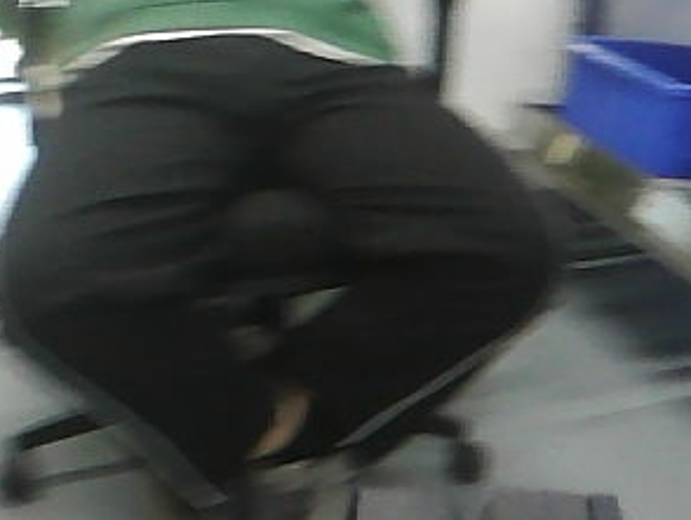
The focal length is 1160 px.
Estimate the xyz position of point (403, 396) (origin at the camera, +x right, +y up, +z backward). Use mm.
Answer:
(62, -145, -1233)

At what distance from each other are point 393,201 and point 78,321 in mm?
336

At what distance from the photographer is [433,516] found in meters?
0.115

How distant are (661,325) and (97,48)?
3.758ft

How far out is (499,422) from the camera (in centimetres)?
172.4

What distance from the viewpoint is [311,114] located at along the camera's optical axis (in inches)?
50.32

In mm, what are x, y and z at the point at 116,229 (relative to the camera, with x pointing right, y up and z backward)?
(-205, 27, -1083)

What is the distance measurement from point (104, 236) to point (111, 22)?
1.289ft

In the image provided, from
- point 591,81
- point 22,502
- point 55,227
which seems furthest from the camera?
point 591,81

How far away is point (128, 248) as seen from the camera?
108.1cm

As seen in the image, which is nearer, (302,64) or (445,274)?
(445,274)

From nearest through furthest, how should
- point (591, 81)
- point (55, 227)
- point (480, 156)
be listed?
point (55, 227) < point (480, 156) < point (591, 81)

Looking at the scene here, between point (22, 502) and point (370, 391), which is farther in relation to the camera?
point (22, 502)

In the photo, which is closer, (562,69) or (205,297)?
(205,297)

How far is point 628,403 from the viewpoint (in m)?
1.794

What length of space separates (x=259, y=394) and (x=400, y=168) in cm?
27.5

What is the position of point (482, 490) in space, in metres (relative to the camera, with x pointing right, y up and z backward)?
(0.186, -0.312, -1.556)

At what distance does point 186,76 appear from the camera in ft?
4.164

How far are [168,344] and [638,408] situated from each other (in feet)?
3.055

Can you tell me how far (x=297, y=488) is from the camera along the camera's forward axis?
1.295 metres

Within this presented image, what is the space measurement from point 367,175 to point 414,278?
124 millimetres

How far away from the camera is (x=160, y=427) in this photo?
1.128 meters

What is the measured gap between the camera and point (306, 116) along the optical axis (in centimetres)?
127.8
